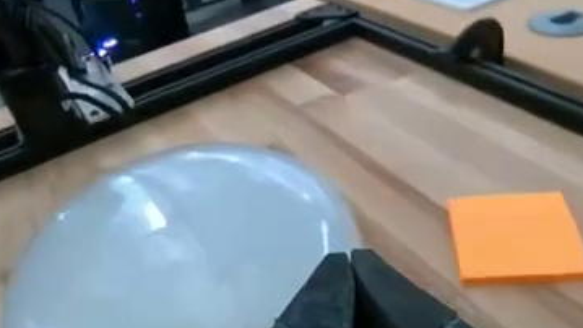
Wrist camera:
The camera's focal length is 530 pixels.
what depth is point (505, 271) at
Roughly is fine.
=> Around 31 cm.
what depth is point (380, 83) at
Roughly is fine.
=> Around 55 cm.
what depth is point (15, 197) at
Roughly is fine.
=> Around 49 cm.
what depth is point (561, 0) at
Roughly is fine.
=> Around 65 cm.
what depth is point (528, 83) at
Roughly is fine.
=> Around 47 cm.
what depth is point (198, 111) at
Roughly is fine.
=> Around 57 cm.
Given 60 cm, is point (513, 307) nearer the camera than that? Answer yes or no.
=> Yes
how far is it point (380, 83) to point (15, 197)
Roughly is fine.
=> Somewhere around 37 cm.
